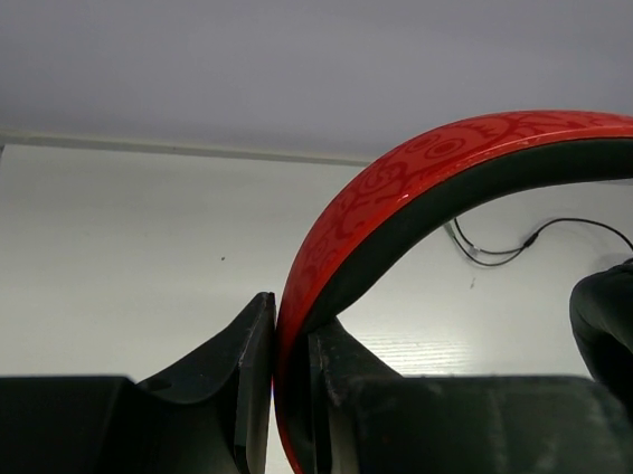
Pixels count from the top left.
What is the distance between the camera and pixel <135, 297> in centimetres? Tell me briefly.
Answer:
52.2 cm.
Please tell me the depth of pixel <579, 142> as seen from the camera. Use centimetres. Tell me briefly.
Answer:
It's 9.6 cm away.
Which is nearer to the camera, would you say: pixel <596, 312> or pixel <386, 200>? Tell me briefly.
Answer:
It's pixel <386, 200>.
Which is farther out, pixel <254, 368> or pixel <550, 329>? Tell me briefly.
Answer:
Pixel <550, 329> is the more distant one.
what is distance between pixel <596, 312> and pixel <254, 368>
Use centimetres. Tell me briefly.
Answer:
It's about 12.4 cm.
